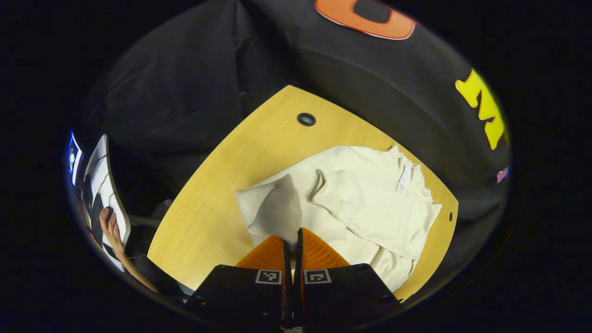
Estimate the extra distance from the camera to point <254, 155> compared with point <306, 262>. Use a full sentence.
Compared with point <306, 262>, point <254, 155> is farther from the lens by 239 mm.
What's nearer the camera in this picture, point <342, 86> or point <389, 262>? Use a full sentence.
In this photo, of point <342, 86> and point <389, 262>, the one closer to the camera is point <389, 262>.
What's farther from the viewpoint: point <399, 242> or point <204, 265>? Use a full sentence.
From the camera's viewpoint, the farther of point <399, 242> and point <204, 265> is point <399, 242>.
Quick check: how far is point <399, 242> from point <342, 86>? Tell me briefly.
Between point <399, 242> and point <342, 86>, the distance is 509 mm.
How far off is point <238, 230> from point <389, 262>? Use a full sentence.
Point <238, 230> lies at a distance from point <389, 262> of about 362 mm.
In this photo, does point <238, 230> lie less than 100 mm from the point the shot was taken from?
no
